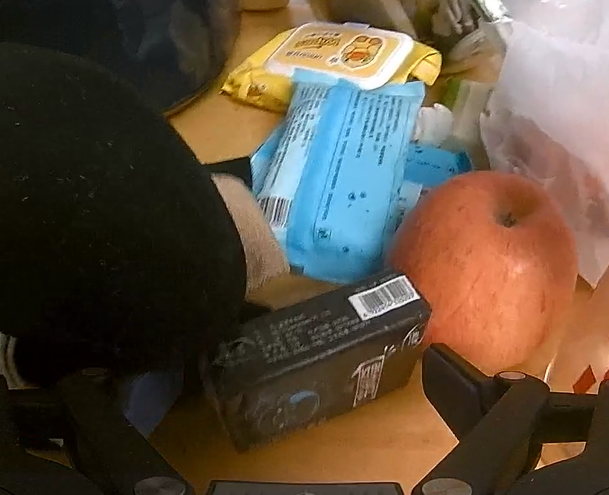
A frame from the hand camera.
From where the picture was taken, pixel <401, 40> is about 0.286 m away.
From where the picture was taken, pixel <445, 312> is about 0.159 m away.
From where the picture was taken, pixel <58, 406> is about 0.085 m away.
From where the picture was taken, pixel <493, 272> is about 0.151 m away.
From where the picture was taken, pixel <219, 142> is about 0.290 m away.
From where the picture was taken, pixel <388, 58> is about 0.278 m away.
